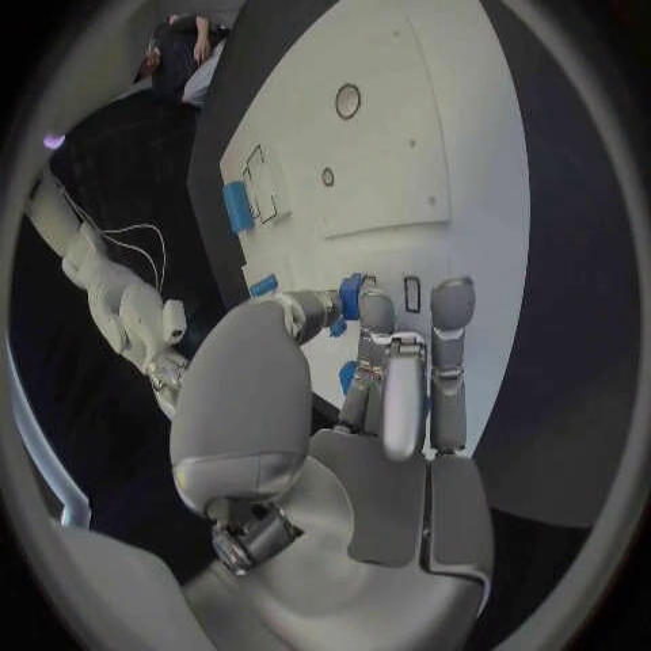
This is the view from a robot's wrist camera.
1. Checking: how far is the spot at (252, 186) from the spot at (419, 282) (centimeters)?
21cm.
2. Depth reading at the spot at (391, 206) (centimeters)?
12cm.
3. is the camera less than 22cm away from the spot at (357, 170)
Yep.
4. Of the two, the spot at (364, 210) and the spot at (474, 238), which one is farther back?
The spot at (364, 210).
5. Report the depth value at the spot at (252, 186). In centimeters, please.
19cm.
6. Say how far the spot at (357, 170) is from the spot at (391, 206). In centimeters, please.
3cm.
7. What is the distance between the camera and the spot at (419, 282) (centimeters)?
13cm.
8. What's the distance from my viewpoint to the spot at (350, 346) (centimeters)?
22cm.
